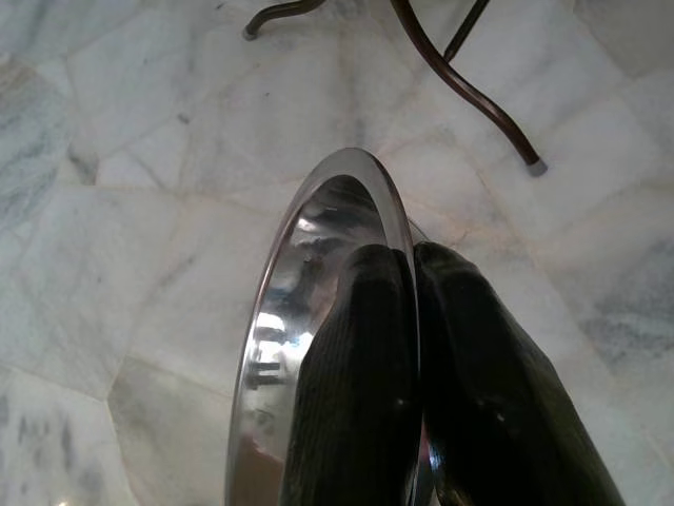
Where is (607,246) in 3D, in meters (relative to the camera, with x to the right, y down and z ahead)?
(0.409, -0.012, 0.650)

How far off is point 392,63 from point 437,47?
0.09 meters

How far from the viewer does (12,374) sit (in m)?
0.82

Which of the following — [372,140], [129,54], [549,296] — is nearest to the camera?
[549,296]

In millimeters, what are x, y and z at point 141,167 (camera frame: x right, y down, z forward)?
(-411, -178, 868)

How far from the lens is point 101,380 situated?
77.6 centimetres

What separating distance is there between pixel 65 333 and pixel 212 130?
48.9cm

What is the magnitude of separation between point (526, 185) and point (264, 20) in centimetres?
57.2

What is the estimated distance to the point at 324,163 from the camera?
175mm

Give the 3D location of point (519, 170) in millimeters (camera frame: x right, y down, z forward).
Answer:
(297, -138, 703)

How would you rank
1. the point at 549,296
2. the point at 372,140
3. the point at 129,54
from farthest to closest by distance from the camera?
the point at 129,54 > the point at 372,140 > the point at 549,296

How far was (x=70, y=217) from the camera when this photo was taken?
2.877 feet

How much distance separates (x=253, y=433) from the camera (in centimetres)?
21.9

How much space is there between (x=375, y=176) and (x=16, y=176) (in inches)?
43.16

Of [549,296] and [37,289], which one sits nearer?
[549,296]

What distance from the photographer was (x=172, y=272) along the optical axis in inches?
31.48

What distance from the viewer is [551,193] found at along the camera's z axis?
684 mm

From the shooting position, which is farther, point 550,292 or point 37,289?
point 37,289

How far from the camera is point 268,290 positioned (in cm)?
22.0

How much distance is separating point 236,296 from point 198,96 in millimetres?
436

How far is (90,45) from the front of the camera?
3.176 feet

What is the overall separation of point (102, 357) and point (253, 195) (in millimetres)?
412

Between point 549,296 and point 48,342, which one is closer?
point 549,296
